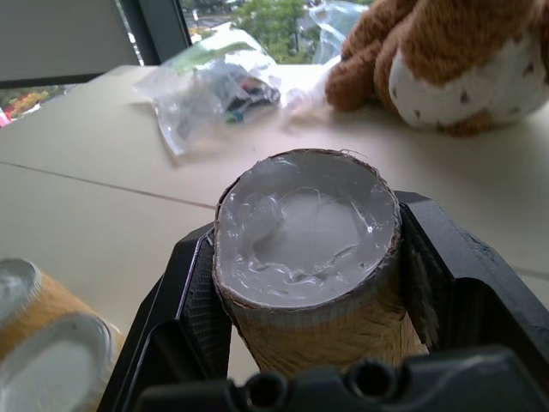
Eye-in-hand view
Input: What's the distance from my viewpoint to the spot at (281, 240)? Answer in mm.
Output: Around 83 millimetres
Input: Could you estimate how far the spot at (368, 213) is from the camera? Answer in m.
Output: Around 0.08 metres
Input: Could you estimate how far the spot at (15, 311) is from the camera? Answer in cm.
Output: Around 17 centimetres
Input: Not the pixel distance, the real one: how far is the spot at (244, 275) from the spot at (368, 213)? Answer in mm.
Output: Around 33 millimetres
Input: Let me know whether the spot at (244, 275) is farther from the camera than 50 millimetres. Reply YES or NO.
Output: YES
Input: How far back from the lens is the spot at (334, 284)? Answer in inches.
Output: Around 3 inches
